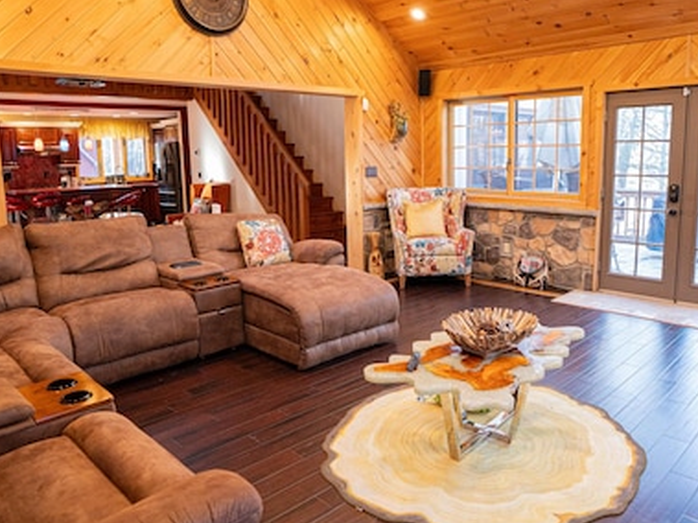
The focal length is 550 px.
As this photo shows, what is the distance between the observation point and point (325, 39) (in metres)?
5.54

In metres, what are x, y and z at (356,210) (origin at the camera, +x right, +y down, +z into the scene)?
(0.09, -0.58, 6.13)

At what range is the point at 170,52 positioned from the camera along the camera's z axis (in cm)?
452

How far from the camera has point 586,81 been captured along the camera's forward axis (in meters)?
5.34

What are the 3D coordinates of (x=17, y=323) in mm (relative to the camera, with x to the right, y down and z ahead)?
(-1949, 353, 3382)

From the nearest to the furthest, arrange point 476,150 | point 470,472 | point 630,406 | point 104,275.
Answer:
1. point 470,472
2. point 630,406
3. point 104,275
4. point 476,150

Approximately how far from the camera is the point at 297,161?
313 inches

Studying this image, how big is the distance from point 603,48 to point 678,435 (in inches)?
151

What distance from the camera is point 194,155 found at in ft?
32.1

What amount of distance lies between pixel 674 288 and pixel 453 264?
7.05 feet

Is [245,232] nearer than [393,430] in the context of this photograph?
No

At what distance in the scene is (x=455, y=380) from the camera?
2.44 m

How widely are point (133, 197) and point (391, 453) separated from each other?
8.62 meters

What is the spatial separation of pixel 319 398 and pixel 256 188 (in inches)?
190

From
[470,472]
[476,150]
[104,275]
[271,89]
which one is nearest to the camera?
[470,472]

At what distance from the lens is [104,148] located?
11.8 meters

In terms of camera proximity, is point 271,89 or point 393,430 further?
point 271,89

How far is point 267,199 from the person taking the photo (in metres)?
7.76

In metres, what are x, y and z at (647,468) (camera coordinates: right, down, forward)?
(1.42, 0.98, 2.62)

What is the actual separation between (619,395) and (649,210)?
2.63 meters

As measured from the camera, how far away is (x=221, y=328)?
13.8 ft

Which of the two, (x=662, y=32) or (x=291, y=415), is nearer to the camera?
(x=291, y=415)

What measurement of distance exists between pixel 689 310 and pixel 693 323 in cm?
42
